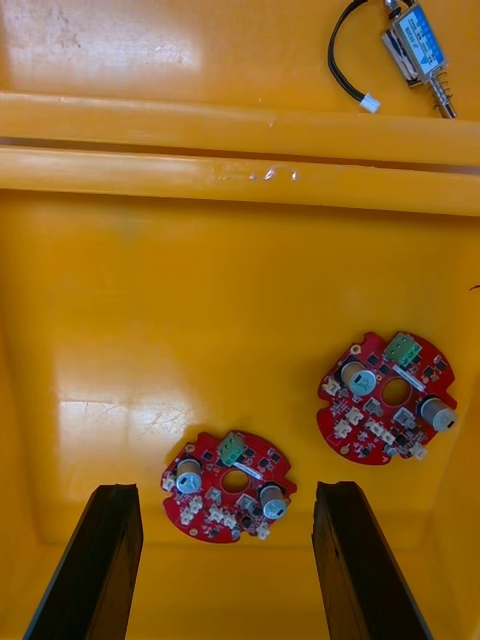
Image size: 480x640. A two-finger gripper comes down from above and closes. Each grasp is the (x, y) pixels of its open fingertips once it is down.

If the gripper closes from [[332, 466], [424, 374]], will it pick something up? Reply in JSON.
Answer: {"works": false, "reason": "slips"}

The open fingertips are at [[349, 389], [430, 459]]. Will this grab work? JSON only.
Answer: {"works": false, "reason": "finger_hits_object"}

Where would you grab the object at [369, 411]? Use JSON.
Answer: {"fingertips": [[337, 459], [449, 390]]}

